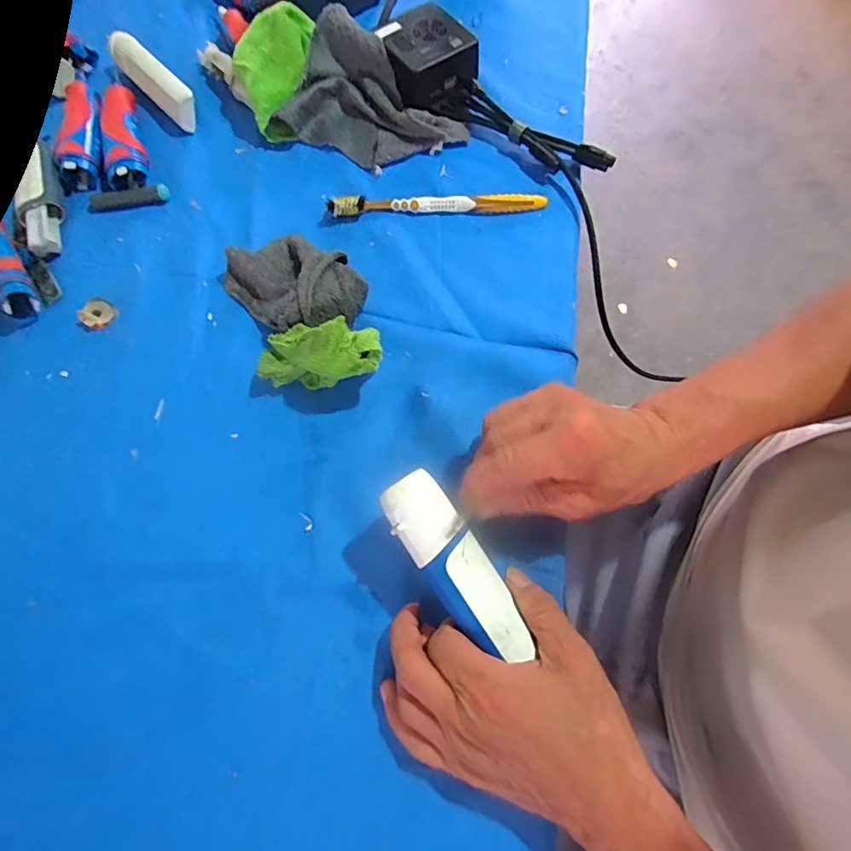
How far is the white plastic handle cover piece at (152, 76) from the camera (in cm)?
48.6
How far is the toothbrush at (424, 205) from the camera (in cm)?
42.3
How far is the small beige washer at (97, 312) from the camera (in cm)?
40.2
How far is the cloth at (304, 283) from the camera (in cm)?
39.1
